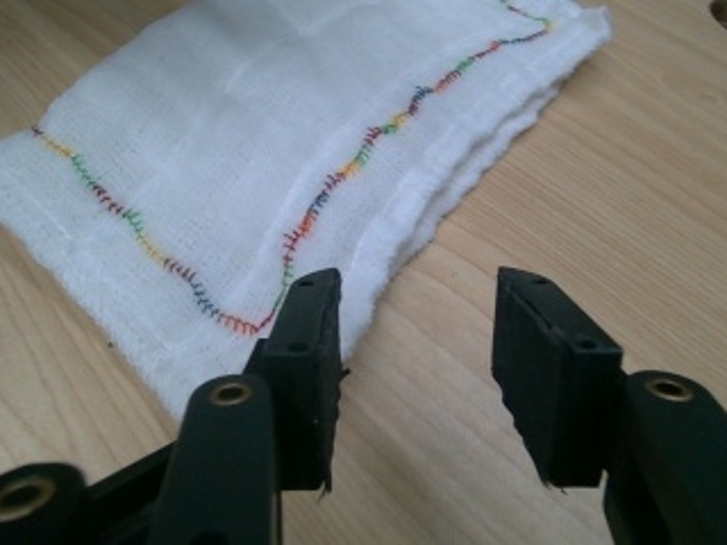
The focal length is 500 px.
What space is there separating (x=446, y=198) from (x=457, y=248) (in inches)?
0.84

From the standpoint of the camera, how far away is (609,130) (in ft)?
0.715

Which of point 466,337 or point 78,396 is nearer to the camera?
point 78,396

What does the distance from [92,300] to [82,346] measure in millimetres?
13

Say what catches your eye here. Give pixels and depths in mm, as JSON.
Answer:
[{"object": "cloth", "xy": [271, 126], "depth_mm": 180}]

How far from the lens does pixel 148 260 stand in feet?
0.474

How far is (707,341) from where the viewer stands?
0.164m

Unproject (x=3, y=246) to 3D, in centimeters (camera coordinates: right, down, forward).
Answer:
(-11.3, -0.8, 15.7)

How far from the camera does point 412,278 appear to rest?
6.52 inches

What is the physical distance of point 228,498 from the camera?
5.0 cm

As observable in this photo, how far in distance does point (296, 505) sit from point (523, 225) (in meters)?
0.123

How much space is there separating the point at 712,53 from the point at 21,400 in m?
0.345

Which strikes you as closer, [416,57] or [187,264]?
[187,264]

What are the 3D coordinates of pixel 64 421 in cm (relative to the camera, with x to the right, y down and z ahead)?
(-7.8, 3.9, 13.1)

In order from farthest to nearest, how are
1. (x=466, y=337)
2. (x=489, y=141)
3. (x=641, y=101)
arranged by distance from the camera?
(x=641, y=101)
(x=489, y=141)
(x=466, y=337)

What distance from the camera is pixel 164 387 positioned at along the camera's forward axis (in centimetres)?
12.8

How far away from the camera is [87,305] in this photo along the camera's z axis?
144mm

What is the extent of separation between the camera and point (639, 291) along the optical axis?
0.564 feet
